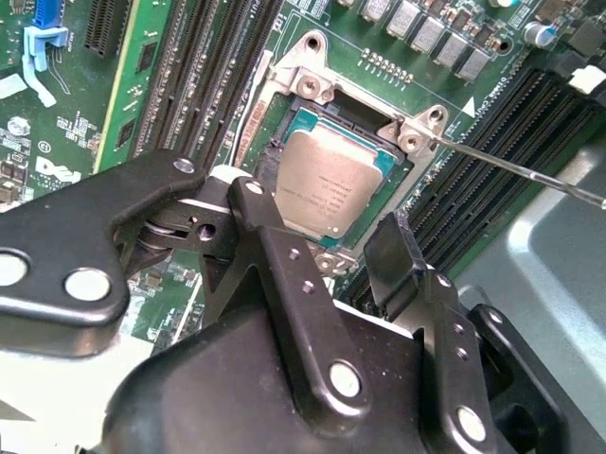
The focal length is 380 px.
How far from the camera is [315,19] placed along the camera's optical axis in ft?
0.43

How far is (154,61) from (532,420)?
158mm

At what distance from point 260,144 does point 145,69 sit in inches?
1.97

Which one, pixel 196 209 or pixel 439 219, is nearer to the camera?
pixel 196 209

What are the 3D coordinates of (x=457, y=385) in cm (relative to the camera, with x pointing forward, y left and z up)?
(7.6, -3.2, -3.3)

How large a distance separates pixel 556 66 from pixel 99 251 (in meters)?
0.14

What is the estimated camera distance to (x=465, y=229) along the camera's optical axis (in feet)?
0.58

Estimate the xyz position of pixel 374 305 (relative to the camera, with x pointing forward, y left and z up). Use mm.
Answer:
(200, -39, -43)

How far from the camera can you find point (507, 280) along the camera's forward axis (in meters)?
0.17

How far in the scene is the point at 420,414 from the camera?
0.07 metres

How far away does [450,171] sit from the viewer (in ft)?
0.52

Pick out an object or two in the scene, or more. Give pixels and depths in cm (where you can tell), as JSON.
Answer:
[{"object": "thin wire locking lever", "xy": [521, 170]}, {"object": "cpu", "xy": [331, 184], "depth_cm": 15.6}]

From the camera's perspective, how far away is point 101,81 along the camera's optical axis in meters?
0.14

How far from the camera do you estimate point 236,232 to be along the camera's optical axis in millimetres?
103

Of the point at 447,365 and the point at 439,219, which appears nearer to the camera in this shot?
the point at 447,365

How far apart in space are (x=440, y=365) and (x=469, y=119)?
0.11 m

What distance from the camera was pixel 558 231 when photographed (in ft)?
0.52

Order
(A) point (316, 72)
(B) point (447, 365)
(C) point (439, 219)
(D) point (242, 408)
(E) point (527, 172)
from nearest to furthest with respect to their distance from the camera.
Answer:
(D) point (242, 408), (B) point (447, 365), (E) point (527, 172), (A) point (316, 72), (C) point (439, 219)
